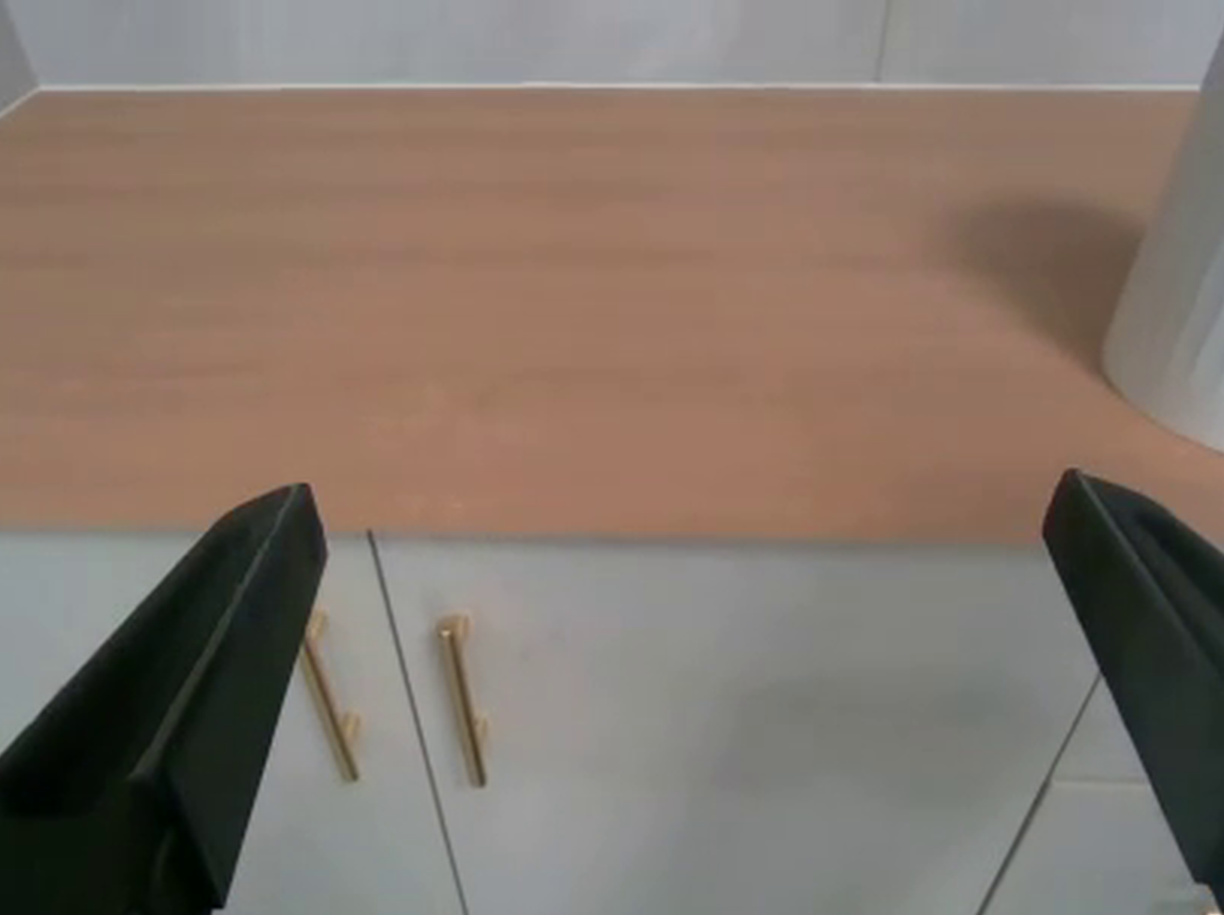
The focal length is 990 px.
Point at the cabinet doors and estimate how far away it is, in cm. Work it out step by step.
Pixel: (654, 786)
Opposite edges: (439, 782), (1037, 790)
Size in pixels = sqrt((1037 - 439)^2 + (790 - 782)^2) = 598 px
True size: about 39.3 cm
Distance from the camera = focal length * true size / size in pixels = 990 * 39.3 / 598 = 65.1 cm
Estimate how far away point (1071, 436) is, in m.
0.501
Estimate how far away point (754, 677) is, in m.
0.554
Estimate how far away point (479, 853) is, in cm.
71.8
